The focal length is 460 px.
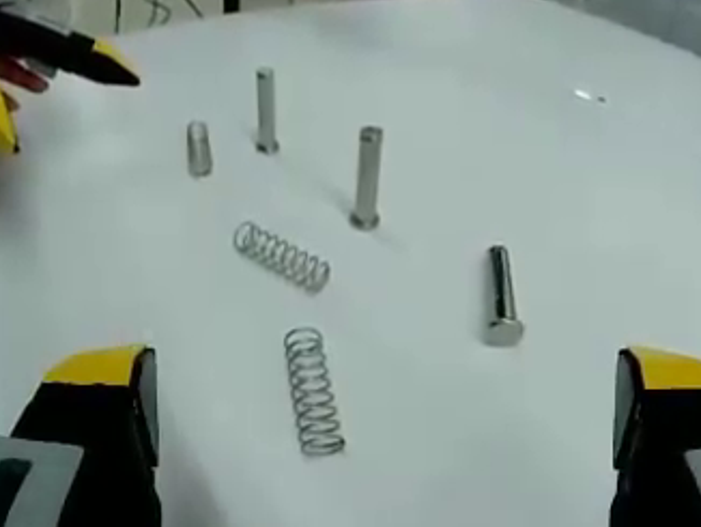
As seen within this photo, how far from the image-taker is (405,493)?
0.15 m

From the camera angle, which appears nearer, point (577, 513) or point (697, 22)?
point (577, 513)

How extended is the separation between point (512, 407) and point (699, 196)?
27.5 centimetres

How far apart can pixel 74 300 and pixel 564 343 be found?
0.771ft

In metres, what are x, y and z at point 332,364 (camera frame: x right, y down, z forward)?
(-0.008, 0.043, 0.188)

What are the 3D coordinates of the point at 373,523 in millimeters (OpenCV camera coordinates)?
(6, 91, 138)

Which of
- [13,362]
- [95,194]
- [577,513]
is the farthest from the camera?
[95,194]

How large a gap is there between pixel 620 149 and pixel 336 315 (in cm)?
30.7

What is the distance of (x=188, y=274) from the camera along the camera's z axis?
21.9 centimetres

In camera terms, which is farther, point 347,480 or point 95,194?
point 95,194

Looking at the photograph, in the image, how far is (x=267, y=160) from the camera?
0.30 metres

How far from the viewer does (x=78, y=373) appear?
8.3 cm

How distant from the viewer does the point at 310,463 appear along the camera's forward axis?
155mm

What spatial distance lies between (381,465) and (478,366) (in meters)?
0.06

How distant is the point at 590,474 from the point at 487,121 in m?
0.31

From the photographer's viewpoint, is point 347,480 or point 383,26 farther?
point 383,26

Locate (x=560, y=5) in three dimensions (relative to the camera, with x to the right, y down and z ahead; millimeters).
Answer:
(545, -638, 941)

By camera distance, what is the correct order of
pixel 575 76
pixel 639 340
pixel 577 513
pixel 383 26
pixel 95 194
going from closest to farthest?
pixel 577 513 < pixel 639 340 < pixel 95 194 < pixel 575 76 < pixel 383 26

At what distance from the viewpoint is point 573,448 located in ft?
0.52

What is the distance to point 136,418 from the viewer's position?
0.08 m

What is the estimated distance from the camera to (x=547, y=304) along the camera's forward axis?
21.6 cm

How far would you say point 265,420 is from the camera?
0.547 ft
